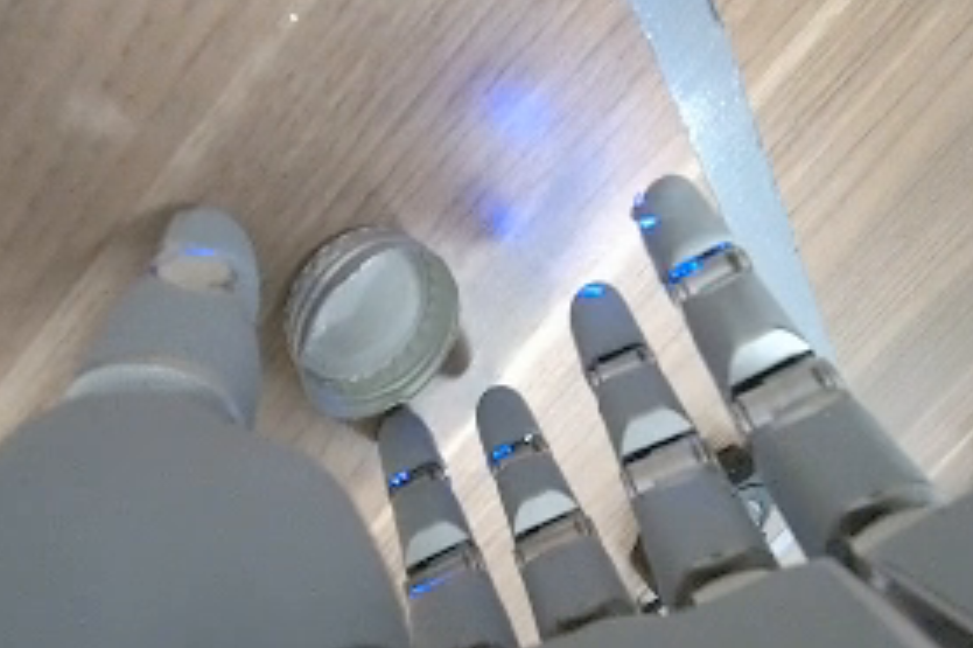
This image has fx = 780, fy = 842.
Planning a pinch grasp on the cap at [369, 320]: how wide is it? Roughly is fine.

4 centimetres.

